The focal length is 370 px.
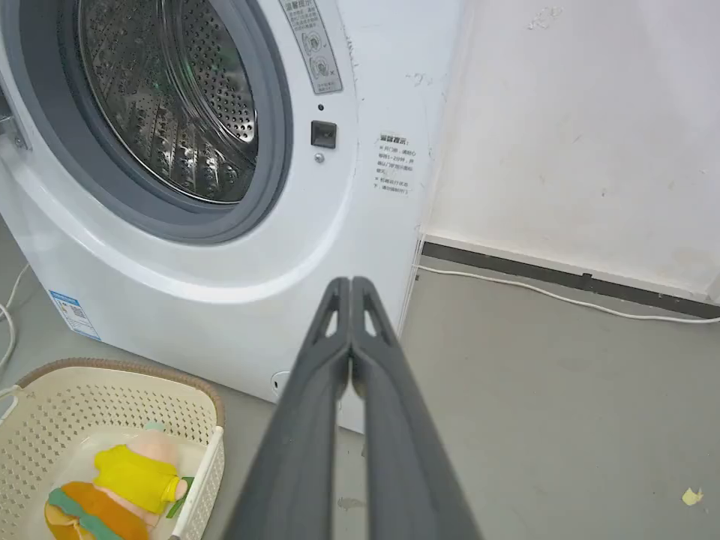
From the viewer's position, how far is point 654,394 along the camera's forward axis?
71.4 centimetres

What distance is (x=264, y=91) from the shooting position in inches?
12.05

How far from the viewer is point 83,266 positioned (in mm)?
523

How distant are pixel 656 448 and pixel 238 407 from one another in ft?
2.356

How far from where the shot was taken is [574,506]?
1.821 feet

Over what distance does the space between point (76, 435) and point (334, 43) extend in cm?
66.4

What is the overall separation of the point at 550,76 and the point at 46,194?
33.55 inches

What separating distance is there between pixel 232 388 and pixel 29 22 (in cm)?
56.6

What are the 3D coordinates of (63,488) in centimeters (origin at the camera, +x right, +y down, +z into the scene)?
(-37.2, 27.5, 42.8)

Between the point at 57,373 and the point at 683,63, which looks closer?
the point at 57,373

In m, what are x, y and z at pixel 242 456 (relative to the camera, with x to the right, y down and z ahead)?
(-0.184, 0.289, 0.559)

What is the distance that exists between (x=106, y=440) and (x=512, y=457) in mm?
652

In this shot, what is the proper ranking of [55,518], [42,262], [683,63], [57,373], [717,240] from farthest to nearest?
[717,240] → [683,63] → [42,262] → [57,373] → [55,518]

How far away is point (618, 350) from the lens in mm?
788

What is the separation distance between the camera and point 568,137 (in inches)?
28.97

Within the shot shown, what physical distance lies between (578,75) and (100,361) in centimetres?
92.0

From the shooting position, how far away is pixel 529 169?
31.17 inches

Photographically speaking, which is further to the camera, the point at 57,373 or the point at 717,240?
the point at 717,240

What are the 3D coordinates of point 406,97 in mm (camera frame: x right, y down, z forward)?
(33, -126, 265)

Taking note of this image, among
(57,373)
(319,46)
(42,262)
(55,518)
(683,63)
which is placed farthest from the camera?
(683,63)

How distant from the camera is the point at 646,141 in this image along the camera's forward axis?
0.706 metres

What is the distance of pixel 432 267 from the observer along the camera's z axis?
96.5 centimetres
